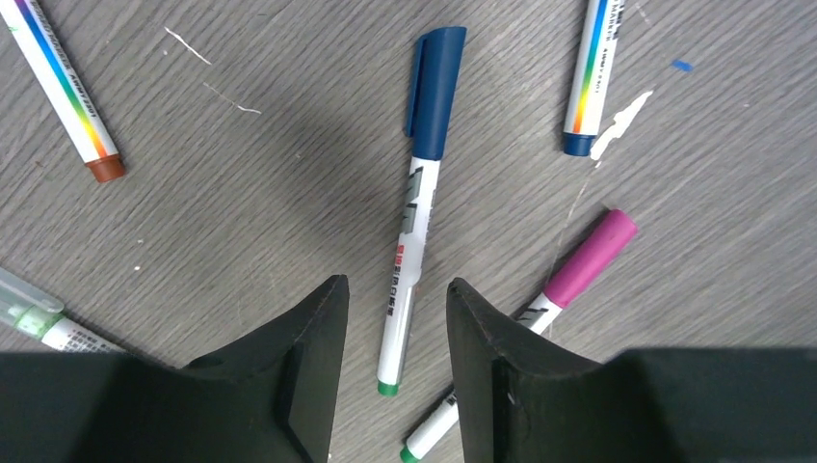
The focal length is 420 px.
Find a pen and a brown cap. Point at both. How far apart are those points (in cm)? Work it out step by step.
Pen: pixel (440, 45), depth ≈ 12.8 cm
Brown cap: pixel (106, 168), depth ≈ 14.0 cm
Offset across the image ≈ 11.8 cm
Depth offset = 14.0 - 12.8 = 1.2 cm
Distance = √(offset across the image² + depth offset²) = √(11.8² + 1.2²) = 11.9 cm
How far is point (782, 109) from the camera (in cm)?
14.8
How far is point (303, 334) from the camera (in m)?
0.091
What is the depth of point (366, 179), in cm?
15.2
